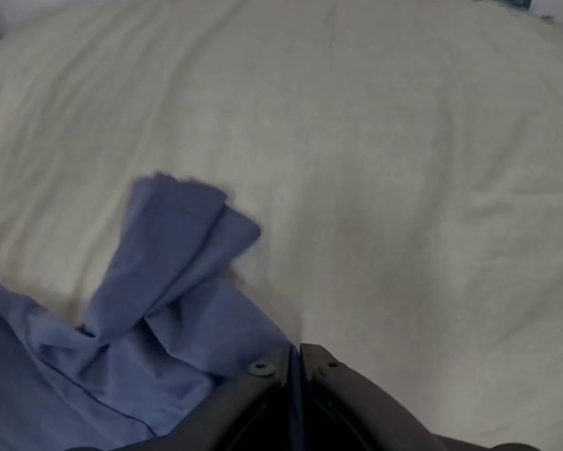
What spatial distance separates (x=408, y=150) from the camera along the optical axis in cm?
20.7

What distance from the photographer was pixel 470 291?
5.95 inches

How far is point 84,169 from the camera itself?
21.6 centimetres

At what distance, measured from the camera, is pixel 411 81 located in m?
0.256

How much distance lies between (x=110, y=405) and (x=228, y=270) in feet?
0.337

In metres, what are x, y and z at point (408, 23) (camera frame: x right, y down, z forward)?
(0.180, -0.293, 0.344)

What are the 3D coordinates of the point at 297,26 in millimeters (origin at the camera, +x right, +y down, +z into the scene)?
(18, -256, 333)

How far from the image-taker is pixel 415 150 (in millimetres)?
206

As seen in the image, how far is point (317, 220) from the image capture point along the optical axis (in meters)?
0.182

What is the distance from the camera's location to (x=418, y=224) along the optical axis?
175mm

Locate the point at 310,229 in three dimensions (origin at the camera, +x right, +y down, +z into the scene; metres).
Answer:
(0.017, 0.003, 0.179)

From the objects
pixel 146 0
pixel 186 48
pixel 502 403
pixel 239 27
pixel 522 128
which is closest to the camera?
pixel 502 403

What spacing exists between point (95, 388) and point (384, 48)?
40.1 centimetres

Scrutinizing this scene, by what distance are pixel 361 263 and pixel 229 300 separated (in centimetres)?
7.6

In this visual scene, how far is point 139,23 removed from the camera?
1.309ft

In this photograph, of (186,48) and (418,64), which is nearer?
(418,64)

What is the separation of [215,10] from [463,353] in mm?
523

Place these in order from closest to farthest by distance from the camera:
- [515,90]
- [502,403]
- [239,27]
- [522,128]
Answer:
[502,403] < [522,128] < [515,90] < [239,27]

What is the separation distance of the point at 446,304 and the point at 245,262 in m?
0.118

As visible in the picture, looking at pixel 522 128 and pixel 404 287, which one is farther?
pixel 522 128

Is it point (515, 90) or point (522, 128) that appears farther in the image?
point (515, 90)

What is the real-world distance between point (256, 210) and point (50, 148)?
227 millimetres

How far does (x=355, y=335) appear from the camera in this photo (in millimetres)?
147
